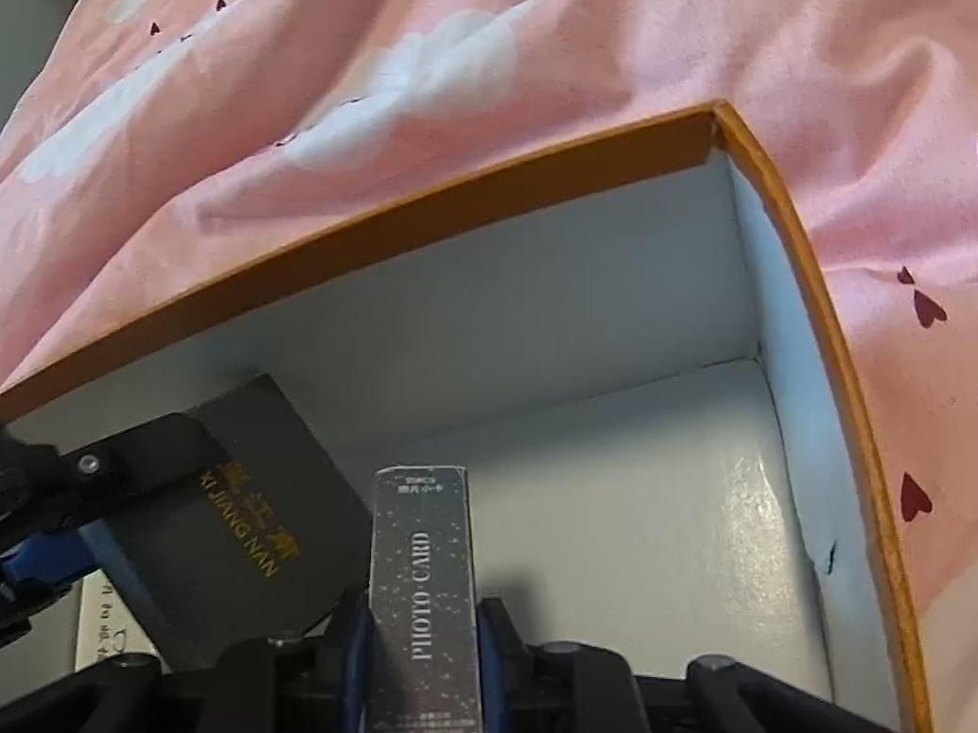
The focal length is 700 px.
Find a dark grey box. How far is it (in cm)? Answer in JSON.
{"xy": [425, 726], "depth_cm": 9.6}
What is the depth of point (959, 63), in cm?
18.3
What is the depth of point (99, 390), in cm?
22.6
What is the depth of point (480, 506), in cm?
24.5
